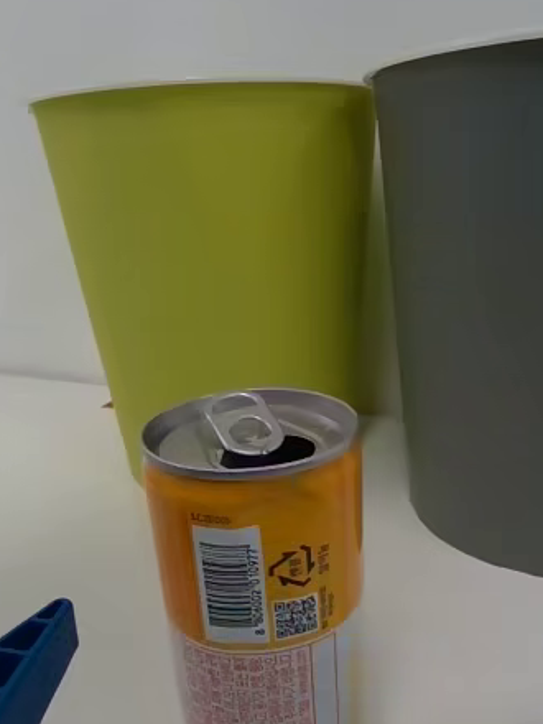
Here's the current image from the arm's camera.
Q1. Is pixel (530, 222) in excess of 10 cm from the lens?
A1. Yep

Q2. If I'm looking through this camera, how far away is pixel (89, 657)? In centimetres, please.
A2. About 27.0 cm

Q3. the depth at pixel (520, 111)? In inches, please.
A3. About 9.2 in

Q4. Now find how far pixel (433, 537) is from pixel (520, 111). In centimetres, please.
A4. About 21.3 cm

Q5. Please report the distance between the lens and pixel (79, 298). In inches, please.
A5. About 25.2 in

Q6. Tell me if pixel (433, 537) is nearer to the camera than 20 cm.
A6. Nope

